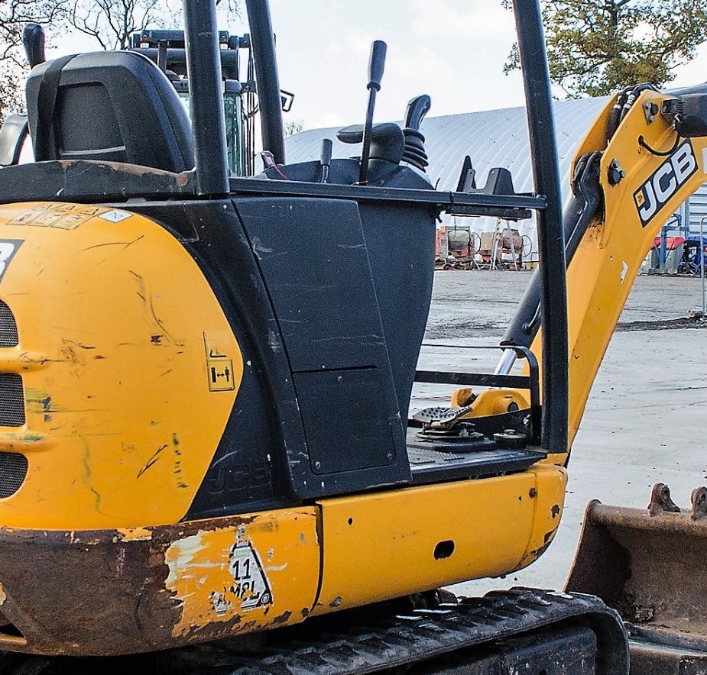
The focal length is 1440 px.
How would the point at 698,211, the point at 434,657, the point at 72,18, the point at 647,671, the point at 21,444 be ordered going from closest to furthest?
the point at 21,444 → the point at 434,657 → the point at 647,671 → the point at 72,18 → the point at 698,211

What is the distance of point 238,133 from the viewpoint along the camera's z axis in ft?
12.7

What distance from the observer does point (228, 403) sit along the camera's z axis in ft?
11.2

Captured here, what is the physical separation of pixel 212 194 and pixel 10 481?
0.82 m

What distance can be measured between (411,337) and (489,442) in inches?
23.4

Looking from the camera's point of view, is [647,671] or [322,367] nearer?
[322,367]

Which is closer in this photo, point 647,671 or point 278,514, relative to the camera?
point 278,514

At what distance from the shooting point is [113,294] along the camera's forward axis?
10.7 feet

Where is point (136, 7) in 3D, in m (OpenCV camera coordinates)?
(-1.17, -1.78, 7.62)

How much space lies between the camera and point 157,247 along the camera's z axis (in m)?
3.36

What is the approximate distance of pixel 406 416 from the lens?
403 cm

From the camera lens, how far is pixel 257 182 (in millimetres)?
3511

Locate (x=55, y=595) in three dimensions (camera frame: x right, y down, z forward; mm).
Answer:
(-670, 578, 3247)

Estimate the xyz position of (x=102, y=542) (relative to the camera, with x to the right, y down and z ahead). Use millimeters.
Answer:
(-563, 459, 3237)

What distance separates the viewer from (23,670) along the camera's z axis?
4.08 meters

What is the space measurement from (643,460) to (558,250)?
5.92 meters

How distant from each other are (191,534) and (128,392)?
36 centimetres

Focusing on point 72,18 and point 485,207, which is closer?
point 485,207

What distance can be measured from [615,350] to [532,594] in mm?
14949

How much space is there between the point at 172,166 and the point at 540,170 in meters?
1.28

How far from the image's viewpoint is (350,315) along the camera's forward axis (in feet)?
12.1

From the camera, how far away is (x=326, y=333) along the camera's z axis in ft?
11.9

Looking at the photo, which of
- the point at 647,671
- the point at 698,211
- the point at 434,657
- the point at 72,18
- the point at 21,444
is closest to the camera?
the point at 21,444
